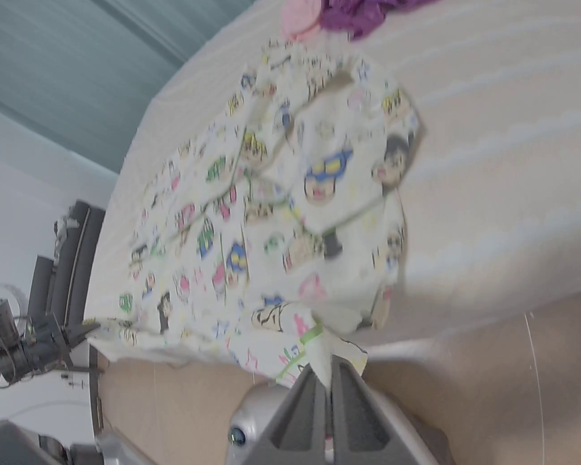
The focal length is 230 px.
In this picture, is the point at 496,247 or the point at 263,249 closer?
the point at 496,247

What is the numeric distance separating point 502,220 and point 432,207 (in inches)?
2.15

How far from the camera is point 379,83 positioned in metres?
0.214

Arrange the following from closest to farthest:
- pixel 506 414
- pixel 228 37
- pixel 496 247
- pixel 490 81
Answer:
pixel 496 247 < pixel 490 81 < pixel 506 414 < pixel 228 37

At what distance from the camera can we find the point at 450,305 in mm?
149

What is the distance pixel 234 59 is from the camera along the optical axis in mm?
572

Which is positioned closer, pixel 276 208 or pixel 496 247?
pixel 496 247

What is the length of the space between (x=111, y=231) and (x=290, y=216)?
869 millimetres

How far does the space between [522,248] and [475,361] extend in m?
0.446

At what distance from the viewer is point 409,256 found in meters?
0.161

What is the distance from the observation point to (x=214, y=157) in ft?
1.257

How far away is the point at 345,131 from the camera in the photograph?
226 mm

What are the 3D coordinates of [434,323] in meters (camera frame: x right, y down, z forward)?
(0.121, 0.077, 0.165)

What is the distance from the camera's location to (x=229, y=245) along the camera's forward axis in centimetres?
26.0

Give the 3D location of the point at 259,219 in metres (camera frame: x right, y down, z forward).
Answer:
(-0.034, -0.014, 0.253)

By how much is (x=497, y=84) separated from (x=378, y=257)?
20.9 cm

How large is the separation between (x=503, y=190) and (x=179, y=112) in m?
0.843

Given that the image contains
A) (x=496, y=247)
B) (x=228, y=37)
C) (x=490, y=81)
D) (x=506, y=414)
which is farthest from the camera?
(x=228, y=37)

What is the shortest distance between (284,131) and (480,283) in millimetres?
267

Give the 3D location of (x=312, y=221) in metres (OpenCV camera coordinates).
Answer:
(0.020, -0.010, 0.205)

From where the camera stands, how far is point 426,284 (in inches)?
5.99

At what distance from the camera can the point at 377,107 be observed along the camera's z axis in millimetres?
211

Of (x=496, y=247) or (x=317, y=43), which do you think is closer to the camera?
(x=496, y=247)
